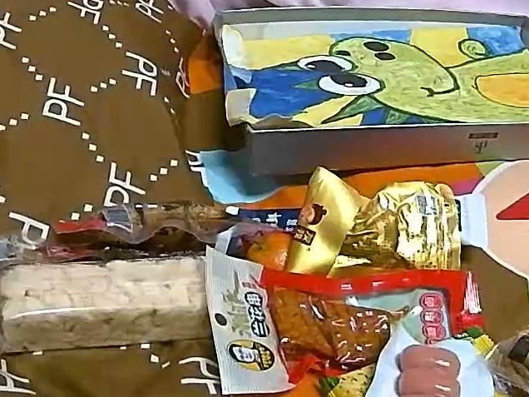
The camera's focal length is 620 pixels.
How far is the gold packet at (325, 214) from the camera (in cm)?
33.7
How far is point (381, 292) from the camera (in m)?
0.329
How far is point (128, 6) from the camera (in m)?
0.464
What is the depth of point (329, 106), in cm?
47.7
